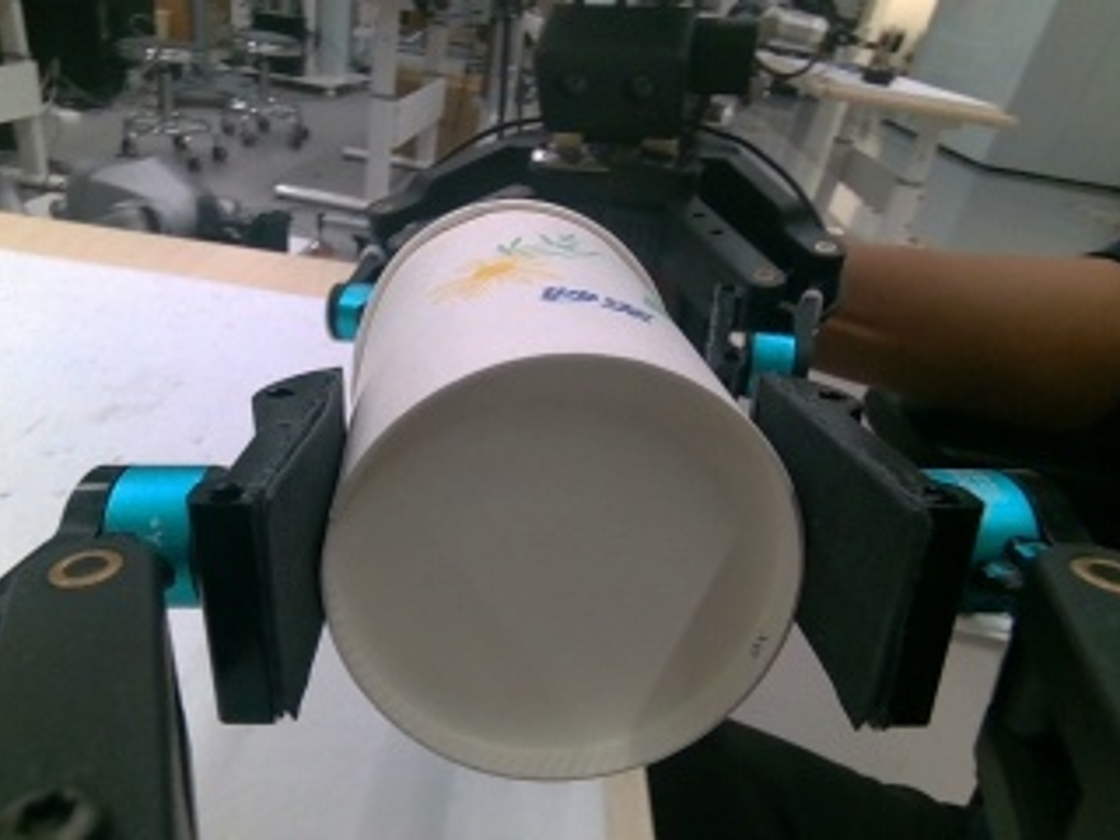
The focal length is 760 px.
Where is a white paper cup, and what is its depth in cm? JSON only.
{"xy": [565, 558], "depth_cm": 8.1}
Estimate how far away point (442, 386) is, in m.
0.076
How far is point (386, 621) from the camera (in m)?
0.083
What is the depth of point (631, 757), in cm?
8.6
